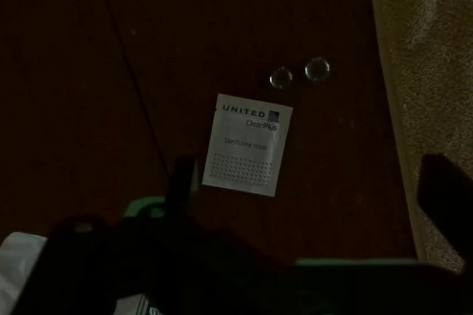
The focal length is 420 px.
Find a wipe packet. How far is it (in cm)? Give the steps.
Pixel: (246, 145)
Opposite edges: (238, 190), (255, 99)
Size in pixels = sqrt((255 - 238)**2 + (190 - 99)**2) = 93 px
Real size ~ 8.1 cm
Depth = focal length * real size / size in pixels = 420 * 8.1 / 93 = 36.6 cm
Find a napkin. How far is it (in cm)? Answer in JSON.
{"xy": [8, 271], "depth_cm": 34.4}
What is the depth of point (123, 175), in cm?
36.0
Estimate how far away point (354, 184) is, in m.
0.363
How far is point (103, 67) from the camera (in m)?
0.346
